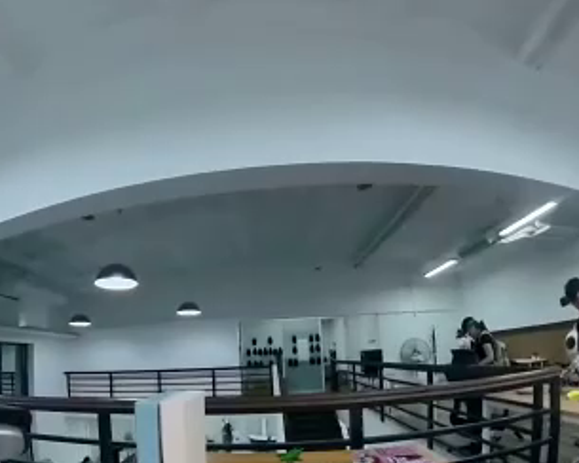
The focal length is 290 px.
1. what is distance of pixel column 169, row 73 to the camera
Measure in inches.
70.3 inches.
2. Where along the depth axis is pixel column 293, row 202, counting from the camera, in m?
3.996 metres.
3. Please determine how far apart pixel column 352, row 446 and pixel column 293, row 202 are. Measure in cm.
324.7 centimetres.
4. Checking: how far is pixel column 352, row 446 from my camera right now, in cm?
104.0 centimetres.
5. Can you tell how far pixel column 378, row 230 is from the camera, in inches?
192.7 inches.
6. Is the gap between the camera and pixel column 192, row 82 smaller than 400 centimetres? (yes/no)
Yes.
